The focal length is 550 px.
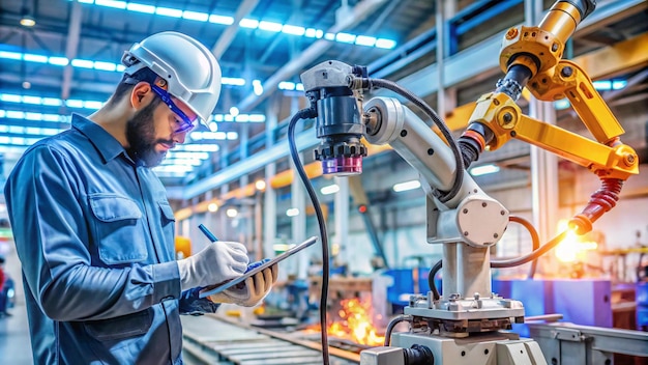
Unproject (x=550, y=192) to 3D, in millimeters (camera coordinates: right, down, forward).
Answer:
(1714, 75, 4180)

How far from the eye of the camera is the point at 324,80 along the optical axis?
1331mm

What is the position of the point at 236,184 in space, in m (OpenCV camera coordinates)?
(-2.25, 0.04, 14.21)

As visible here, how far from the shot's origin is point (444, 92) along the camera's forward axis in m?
5.57

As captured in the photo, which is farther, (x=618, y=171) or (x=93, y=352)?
(x=618, y=171)

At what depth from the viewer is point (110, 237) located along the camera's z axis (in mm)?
1405

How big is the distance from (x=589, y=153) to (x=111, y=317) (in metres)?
1.56

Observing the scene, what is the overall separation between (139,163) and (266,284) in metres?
0.53

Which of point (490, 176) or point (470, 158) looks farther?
point (490, 176)

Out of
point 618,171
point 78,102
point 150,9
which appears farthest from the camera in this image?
point 78,102

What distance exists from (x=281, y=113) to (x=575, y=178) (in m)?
5.90

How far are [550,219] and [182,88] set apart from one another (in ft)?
11.2

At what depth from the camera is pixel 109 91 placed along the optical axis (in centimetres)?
1163

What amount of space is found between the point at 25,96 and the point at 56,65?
195 cm

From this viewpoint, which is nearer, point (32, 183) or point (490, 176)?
point (32, 183)

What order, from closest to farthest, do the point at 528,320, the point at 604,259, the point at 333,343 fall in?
1. the point at 528,320
2. the point at 333,343
3. the point at 604,259

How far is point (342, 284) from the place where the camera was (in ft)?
24.0

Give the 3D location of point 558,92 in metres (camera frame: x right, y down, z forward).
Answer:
(0.82, -0.31, 1.93)

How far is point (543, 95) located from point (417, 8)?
7.95m

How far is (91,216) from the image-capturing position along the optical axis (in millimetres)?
1392

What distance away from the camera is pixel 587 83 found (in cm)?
194

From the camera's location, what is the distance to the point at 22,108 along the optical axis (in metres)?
12.5

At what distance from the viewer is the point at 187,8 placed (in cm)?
835
